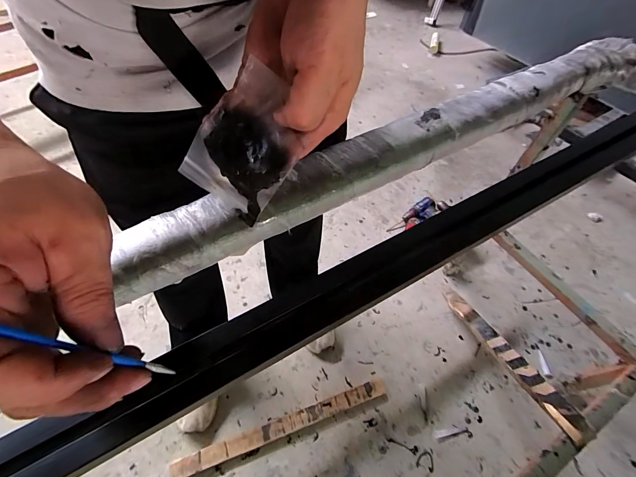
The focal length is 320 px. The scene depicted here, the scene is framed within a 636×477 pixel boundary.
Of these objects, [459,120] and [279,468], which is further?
[279,468]

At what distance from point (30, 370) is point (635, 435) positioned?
4.356 feet

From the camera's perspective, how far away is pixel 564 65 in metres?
0.49

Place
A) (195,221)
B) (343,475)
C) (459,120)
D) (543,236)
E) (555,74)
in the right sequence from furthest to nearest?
(543,236) → (343,475) → (555,74) → (459,120) → (195,221)

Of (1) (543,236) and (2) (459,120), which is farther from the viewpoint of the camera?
(1) (543,236)

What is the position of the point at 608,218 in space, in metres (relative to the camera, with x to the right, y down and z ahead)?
(1.167, -0.080, 1.290)

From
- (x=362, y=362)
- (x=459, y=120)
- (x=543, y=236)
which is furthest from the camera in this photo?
(x=543, y=236)

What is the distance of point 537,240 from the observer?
1291 mm

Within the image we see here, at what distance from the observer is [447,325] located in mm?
1049

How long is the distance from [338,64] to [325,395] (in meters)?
0.92

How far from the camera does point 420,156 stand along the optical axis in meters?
0.40

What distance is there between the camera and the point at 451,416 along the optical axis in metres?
0.90

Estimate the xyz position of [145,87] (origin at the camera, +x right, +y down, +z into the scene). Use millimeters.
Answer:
(-191, -167, 354)

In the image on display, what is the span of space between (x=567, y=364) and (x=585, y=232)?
1.905ft

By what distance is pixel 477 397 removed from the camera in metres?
0.93

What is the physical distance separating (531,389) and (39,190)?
2.897 ft

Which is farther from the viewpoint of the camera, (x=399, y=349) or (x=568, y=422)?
(x=399, y=349)

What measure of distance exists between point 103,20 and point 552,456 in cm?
93.8

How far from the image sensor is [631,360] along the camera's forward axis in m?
0.71

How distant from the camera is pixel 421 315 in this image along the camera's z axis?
105.9cm

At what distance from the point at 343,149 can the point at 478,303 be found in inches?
37.33

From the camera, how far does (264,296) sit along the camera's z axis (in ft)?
3.60

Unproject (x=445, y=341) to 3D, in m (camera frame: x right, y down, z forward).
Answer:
(0.404, 0.327, 1.016)
